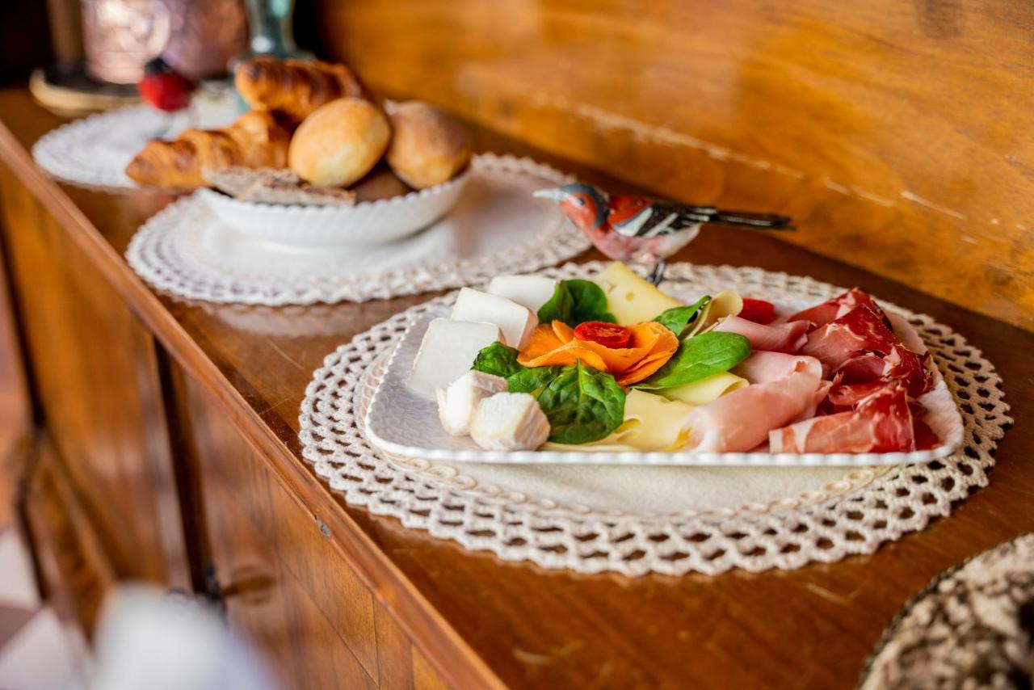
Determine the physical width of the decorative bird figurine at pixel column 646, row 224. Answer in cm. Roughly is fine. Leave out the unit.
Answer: 5
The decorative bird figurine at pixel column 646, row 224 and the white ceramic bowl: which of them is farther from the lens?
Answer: white ceramic bowl
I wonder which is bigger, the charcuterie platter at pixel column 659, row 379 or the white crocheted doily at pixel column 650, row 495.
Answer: white crocheted doily
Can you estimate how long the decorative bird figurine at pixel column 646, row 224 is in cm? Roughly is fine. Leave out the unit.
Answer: 16
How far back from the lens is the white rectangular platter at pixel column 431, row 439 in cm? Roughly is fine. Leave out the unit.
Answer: 78
